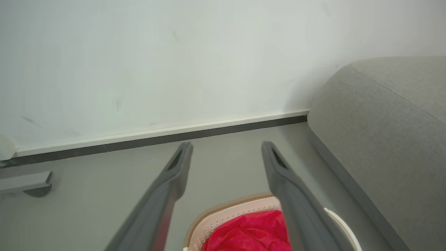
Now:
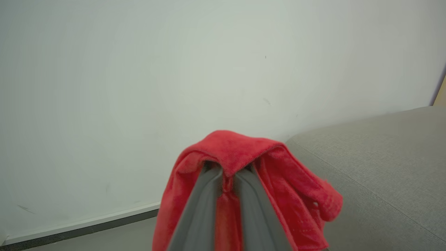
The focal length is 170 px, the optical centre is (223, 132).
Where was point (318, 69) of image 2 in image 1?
out of view
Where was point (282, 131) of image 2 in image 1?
[332, 58]
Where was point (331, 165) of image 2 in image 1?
[409, 98]
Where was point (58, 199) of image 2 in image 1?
[64, 112]
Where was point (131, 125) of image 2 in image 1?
[141, 20]
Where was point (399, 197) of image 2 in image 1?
out of view
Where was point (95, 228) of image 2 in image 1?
[110, 147]
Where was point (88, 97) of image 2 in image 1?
out of view
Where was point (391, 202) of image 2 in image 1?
out of view
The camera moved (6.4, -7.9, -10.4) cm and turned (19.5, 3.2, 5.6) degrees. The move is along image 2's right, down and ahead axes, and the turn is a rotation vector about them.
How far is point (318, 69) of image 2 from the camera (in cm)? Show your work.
Match in image 1: out of view, so can't triangulate
Depth ≈ 71.1 cm
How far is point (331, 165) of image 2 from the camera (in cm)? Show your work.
Match in image 1: (409, 98)
Lens distortion: too large to triangulate
Depth ≈ 47.1 cm
